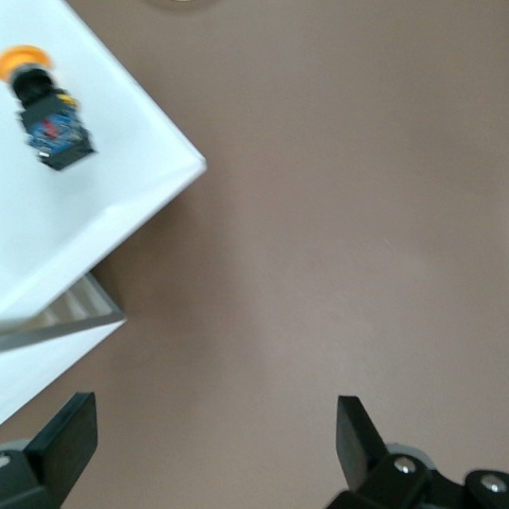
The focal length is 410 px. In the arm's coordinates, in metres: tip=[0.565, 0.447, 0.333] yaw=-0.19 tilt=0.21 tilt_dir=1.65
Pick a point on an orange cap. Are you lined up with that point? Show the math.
Orange cap: pixel (15, 57)
Spot straight below the gripper: (251, 328)
Gap right in the picture ≈ -0.152 m
Gap up in the picture ≈ 0.208 m
Picture right, in the arm's axes = (cos(yaw), sin(yaw)) = (cos(-0.19), sin(-0.19)) = (0.982, -0.189)
Picture up, in the arm's axes = (-sin(yaw), cos(yaw)) = (0.189, 0.982)
Move = gap right × picture right + gap up × picture up = -0.152 × (0.982, -0.189) + 0.208 × (0.189, 0.982) = (-0.110, 0.233) m
New position = tip + move = (0.565, 0.447) + (-0.110, 0.233) = (0.455, 0.680) m
Length of the move = √((-0.110)² + 0.233²) = 0.258 m
Lined up (within 0.02 m)? 0.258 ≥ 0.02, so no
